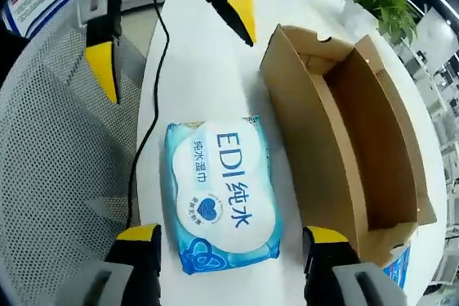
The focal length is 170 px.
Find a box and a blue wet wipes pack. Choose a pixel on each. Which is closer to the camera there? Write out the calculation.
Box: pixel (350, 141), depth ≈ 22.5 cm
Blue wet wipes pack: pixel (227, 224), depth ≈ 11.6 cm
Comparison: 11.6 < 22.5
Closer: blue wet wipes pack
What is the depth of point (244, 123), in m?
0.148
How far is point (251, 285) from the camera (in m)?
0.153
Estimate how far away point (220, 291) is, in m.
0.147
